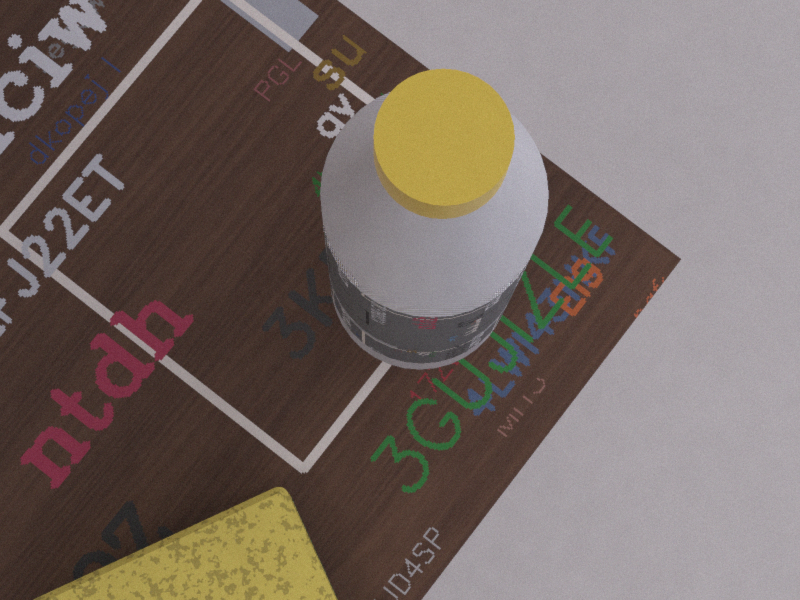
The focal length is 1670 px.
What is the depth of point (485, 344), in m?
0.520
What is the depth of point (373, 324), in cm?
45.5
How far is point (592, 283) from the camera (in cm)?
52.4
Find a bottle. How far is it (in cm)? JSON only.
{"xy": [430, 217], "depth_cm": 36.4}
